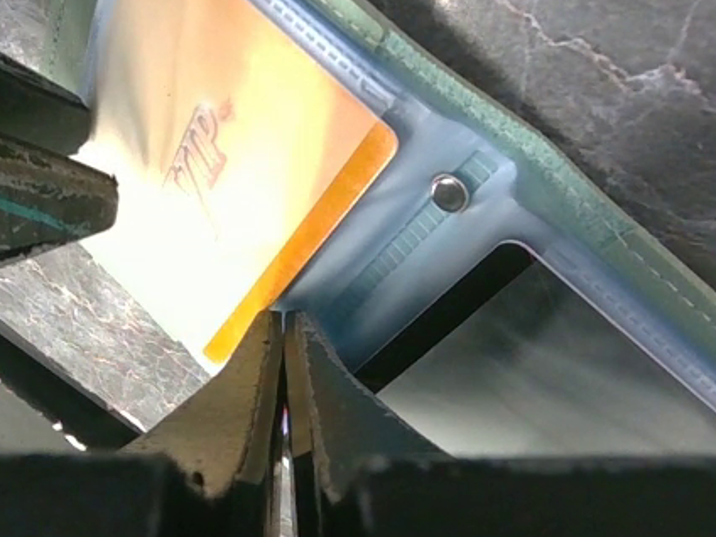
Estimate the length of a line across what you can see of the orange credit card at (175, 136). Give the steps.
Real size ≈ 5.6 cm
Endpoints: (94, 64), (309, 256)
Size in the image = √((309 − 94)² + (256 − 64)²) = 288 px
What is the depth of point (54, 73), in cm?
15.8
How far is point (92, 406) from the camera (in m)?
0.246
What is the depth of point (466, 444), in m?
0.130
